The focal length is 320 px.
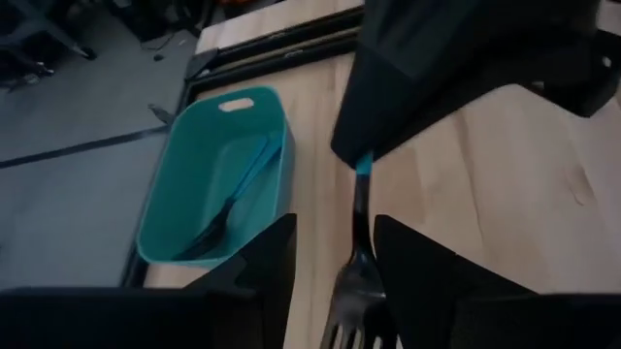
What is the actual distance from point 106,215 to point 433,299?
6.712ft

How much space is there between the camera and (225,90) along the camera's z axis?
1.654 ft

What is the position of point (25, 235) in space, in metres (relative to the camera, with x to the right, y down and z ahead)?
(-1.733, 0.346, 1.877)

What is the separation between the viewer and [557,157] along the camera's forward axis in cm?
28.7

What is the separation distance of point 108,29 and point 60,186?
192.0 cm

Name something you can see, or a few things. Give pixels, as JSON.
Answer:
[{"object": "blue-handled fork", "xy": [354, 254]}]

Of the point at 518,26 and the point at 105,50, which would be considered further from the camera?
the point at 105,50

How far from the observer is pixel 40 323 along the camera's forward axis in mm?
34

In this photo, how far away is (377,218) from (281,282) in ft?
0.140

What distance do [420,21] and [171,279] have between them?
38.7 centimetres

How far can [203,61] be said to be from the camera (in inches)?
20.94

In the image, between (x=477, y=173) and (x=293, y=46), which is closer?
(x=477, y=173)

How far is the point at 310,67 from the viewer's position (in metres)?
0.466

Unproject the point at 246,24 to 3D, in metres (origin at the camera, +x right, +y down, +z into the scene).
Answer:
(-0.120, -0.281, 0.573)

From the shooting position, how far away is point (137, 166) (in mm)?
1860

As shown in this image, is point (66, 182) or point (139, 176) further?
point (66, 182)

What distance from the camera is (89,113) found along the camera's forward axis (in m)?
2.435

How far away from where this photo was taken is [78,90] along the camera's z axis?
8.876 feet
